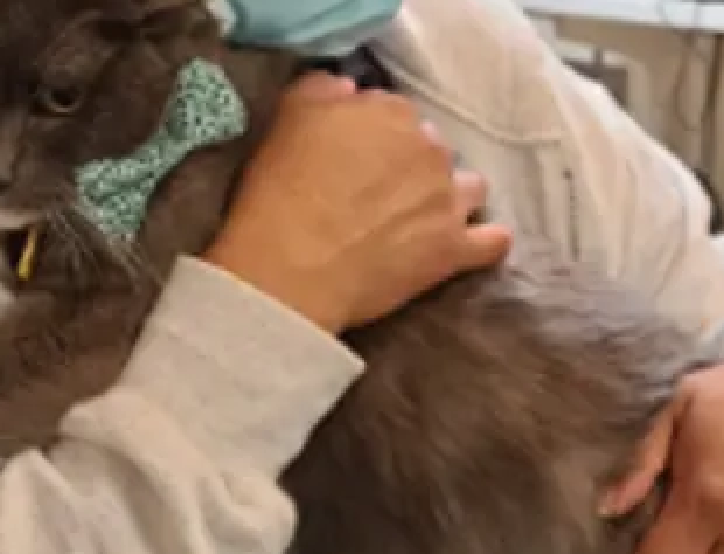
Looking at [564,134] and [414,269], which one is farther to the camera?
[564,134]

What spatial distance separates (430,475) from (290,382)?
0.24m

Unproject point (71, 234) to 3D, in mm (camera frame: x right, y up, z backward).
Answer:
(-185, 26, -998)

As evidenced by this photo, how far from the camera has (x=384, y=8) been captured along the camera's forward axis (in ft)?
3.60

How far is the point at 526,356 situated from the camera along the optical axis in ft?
3.57

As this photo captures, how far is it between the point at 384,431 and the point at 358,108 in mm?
210

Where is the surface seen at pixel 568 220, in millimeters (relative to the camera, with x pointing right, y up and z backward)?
(160, 44, -1249)

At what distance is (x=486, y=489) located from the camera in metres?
1.06

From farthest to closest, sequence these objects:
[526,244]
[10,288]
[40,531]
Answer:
[526,244]
[10,288]
[40,531]

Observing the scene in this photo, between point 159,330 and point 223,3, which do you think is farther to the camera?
point 223,3

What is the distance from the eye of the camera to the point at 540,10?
3.07m

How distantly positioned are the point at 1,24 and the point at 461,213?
1.06 ft

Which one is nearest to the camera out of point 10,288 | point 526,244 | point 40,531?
point 40,531

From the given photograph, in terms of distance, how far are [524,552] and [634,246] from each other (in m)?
0.32

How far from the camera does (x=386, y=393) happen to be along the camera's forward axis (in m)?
1.04

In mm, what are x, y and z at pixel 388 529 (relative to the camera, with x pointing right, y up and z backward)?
(17, -165, -1059)

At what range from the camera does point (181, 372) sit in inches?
32.6

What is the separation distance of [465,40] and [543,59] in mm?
66

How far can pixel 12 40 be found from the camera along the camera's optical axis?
1012mm

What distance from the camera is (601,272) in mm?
1222

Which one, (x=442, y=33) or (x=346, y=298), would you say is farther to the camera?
(x=442, y=33)

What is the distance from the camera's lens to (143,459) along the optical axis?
794 mm

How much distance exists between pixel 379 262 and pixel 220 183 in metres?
0.14
